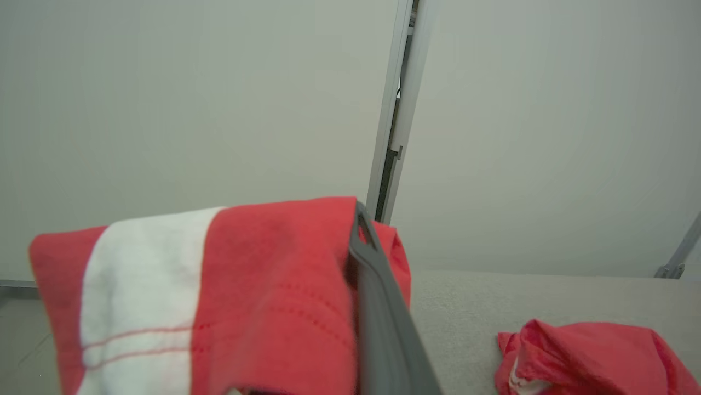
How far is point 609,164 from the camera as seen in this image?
2.366 feet

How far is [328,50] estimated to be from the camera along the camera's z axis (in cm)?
53.6

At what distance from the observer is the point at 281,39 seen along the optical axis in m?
0.518

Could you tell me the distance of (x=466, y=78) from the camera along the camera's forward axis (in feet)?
1.927

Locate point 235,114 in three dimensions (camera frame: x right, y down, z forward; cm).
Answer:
(-23.7, -17.0, 55.9)

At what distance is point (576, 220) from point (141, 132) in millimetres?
1171

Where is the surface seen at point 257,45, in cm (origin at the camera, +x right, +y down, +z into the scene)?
(-17.7, -29.3, 51.6)

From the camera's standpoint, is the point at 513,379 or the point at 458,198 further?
the point at 458,198

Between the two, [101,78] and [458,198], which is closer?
[101,78]

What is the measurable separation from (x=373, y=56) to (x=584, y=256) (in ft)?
3.054

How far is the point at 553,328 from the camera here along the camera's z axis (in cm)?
21.5

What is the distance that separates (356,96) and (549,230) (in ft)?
2.309

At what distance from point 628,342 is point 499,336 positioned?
0.397 feet

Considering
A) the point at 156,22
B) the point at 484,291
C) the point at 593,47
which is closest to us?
the point at 484,291

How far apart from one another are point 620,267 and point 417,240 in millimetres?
802

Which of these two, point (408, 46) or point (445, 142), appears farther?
point (445, 142)

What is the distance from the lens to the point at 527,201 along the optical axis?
2.414ft

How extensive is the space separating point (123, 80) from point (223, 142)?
8.46 inches

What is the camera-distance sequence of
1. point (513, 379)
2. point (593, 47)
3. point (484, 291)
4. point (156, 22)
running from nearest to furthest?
point (513, 379)
point (484, 291)
point (156, 22)
point (593, 47)

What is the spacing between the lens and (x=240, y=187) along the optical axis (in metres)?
0.619

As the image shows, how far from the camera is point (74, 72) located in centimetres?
48.7

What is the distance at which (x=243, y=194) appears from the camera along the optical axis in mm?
627

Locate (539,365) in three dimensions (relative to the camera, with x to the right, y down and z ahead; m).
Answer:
(0.155, 0.138, 0.207)
